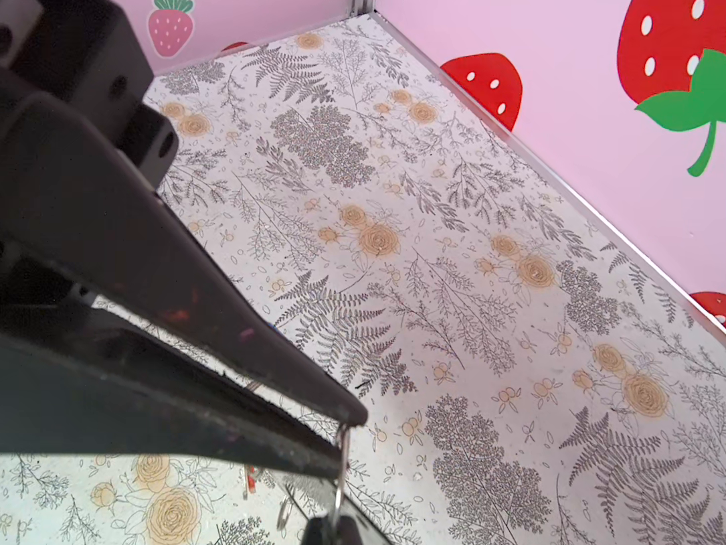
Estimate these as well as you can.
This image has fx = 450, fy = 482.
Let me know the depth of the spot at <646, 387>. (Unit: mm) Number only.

442

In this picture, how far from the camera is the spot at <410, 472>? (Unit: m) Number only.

0.372

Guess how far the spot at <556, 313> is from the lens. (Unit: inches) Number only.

18.8

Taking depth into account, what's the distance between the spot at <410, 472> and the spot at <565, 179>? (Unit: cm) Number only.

42.3

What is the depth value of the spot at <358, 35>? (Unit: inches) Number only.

28.4

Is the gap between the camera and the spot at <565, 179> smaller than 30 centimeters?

No.

